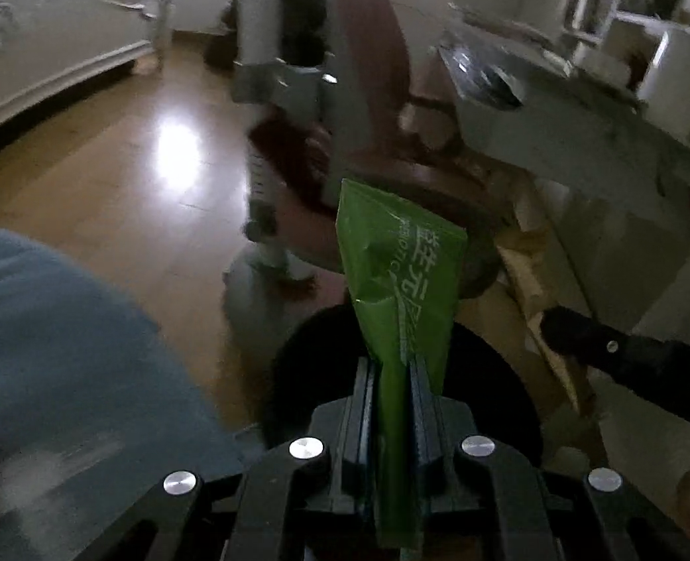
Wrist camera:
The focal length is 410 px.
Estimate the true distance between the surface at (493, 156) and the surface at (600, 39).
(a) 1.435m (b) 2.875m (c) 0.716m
c
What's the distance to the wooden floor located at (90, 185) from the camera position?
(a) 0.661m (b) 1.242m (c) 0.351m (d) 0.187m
b
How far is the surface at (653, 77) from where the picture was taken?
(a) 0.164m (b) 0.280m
b
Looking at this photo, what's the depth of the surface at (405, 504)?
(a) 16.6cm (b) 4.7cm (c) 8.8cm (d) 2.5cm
c
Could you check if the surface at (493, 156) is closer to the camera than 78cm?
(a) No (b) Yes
b
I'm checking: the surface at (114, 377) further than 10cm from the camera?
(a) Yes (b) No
a
